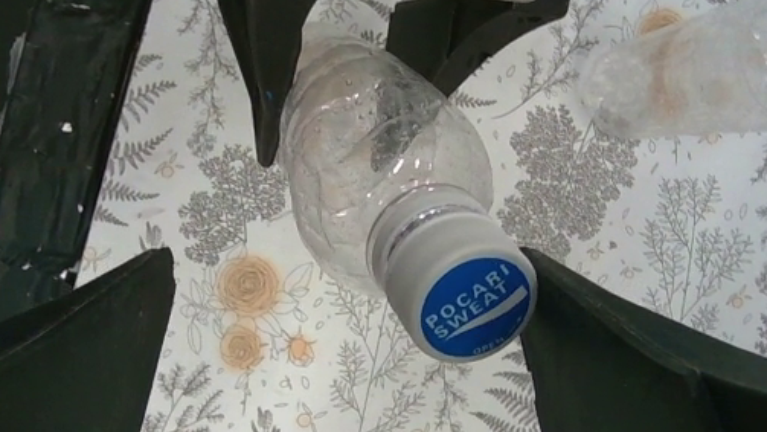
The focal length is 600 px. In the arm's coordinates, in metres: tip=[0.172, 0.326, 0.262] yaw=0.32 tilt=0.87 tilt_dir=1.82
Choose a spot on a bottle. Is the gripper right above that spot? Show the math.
Bottle: at (388, 170)
Where the gripper would land: (338, 256)
Error right in the image ~ 0.013 m
Error up in the image ~ 0.022 m
Image right, in the arm's axes = (cos(yaw), sin(yaw)) = (cos(0.32), sin(0.32)) = (0.949, 0.315)
Image up, in the arm's axes = (-sin(yaw), cos(yaw)) = (-0.315, 0.949)
Move = error right * image right + error up * image up = 0.013 * (0.949, 0.315) + 0.022 * (-0.315, 0.949) = (0.005, 0.025) m
Goal = tip + move = (0.172, 0.326) + (0.005, 0.025) = (0.177, 0.351) m
Distance to move = sqrt(0.005**2 + 0.025**2) = 0.025 m
Lined up (within 0.02 m)? 0.025 >= 0.02, so no
